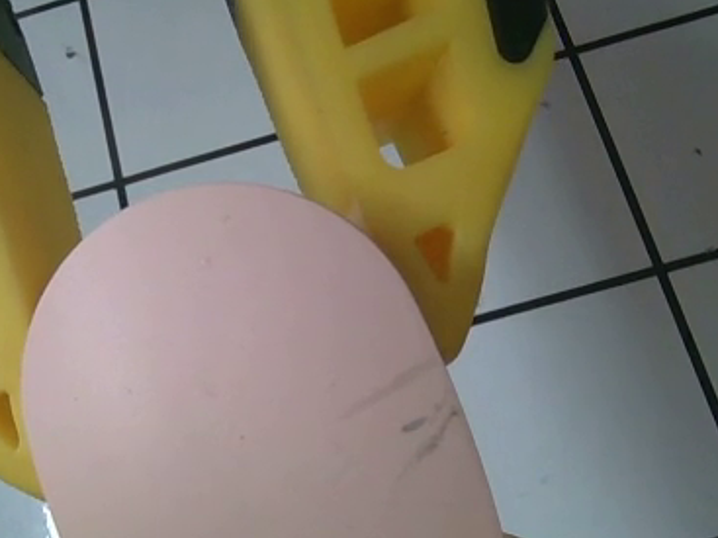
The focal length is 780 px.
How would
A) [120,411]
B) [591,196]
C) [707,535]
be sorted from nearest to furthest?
[120,411] → [707,535] → [591,196]

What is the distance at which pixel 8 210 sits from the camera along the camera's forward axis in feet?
0.247

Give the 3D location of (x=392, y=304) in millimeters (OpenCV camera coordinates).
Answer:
(3, 3, 71)

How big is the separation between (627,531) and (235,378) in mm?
252

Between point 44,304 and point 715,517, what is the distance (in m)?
0.276

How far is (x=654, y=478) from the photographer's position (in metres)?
0.286

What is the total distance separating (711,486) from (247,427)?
26.3 cm

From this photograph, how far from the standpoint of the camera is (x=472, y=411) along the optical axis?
0.296 m

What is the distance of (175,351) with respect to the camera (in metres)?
0.069

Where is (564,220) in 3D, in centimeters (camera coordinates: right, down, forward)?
(8.1, -1.9, 31.7)

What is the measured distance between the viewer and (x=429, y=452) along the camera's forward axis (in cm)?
6.9

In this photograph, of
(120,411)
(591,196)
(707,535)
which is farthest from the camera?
(591,196)

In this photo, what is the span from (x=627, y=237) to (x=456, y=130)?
24.9cm

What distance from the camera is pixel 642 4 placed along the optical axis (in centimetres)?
34.3

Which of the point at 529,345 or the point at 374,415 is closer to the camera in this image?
the point at 374,415

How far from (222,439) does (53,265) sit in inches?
1.25

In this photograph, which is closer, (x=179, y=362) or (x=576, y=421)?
(x=179, y=362)

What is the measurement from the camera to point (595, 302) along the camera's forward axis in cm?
30.6

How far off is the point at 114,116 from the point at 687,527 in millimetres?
282

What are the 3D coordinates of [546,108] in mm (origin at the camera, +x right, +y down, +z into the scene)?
(77, -66, 331)

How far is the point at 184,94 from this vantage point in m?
0.341

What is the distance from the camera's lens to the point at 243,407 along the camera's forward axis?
0.068m

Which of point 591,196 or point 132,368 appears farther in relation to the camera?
point 591,196
